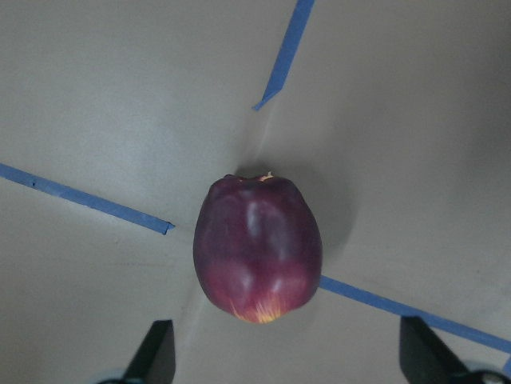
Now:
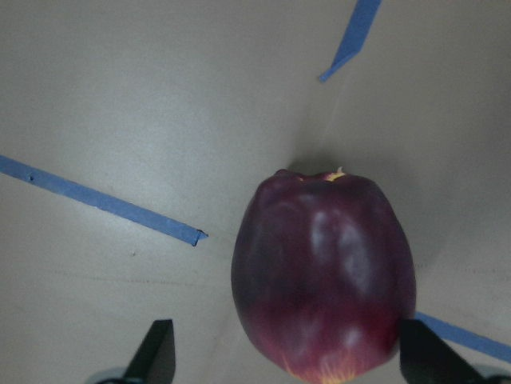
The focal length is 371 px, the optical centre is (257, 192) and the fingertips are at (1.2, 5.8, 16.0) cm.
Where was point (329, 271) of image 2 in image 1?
[260, 241]
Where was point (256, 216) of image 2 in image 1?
[209, 207]
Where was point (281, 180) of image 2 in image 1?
[227, 181]
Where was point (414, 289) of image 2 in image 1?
[321, 252]
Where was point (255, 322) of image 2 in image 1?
[211, 281]
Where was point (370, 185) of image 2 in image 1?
[288, 183]
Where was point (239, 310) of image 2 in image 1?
[199, 276]
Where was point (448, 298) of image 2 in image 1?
[357, 269]
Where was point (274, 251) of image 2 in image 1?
[222, 230]
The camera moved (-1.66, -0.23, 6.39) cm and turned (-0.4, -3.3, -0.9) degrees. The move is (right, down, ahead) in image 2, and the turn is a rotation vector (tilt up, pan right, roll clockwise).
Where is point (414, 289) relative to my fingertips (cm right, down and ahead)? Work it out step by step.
In image 1: (321, 252)
Lens distortion: small
Corrected for the turn = (321, 252) rotated by (0.4, 3.3, 0.9) degrees = (342, 251)
Disparity in x = 342 - 414 = -72 px
Pixels from centre = 342 - 257 = 85 px
Depth = (focal length · move right - pixels from centre · move ahead) / disparity = (371 · (-1.66) - 85 · 6.39) / (-72) = (-615.86 - 543.15) / (-72) = -1159.01 / (-72) = 16.1 cm
Right of the camera = (x - centre x) · depth / focal length = (414 - 257) · 16.1 / 371 = 6.8 cm
Down from the camera = (y - centre y) · depth / focal length = (289 - 192) · 16.1 / 371 = 4.2 cm
From the fingertips = (right, down, depth) - fingertips = (6.8, 4.2, 16.1) - (1.2, 5.8, 16.0) = (5.6, -1.6, 0.1) cm
Between the fingers? no
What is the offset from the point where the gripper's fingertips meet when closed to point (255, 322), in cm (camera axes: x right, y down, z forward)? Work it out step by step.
In image 1: (211, 281)
Lens distortion: small
Corrected for the turn = (211, 281) rotated by (0.4, 3.3, 0.9) degrees = (231, 277)
Disparity in y = 277 - 322 = -45 px
Pixels from centre = 277 - 192 = 85 px
Depth = (focal length · move down - pixels from centre · move ahead) / disparity = (371 · (-0.23) - 85 · 6.39) / (-45) = (-85.33 - 543.15) / (-45) = -628.48 / (-45) = 14.0 cm
Right of the camera = (x - centre x) · depth / focal length = (255 - 257) · 14.0 / 371 = -0.1 cm
Down from the camera = (y - centre y) · depth / focal length = (322 - 192) · 14.0 / 371 = 4.9 cm
From the fingertips = (right, down, depth) - fingertips = (-0.1, 4.9, 14.0) - (1.2, 5.8, 16.0) = (-1.3, -0.9, -2.0) cm
Between the fingers? maybe
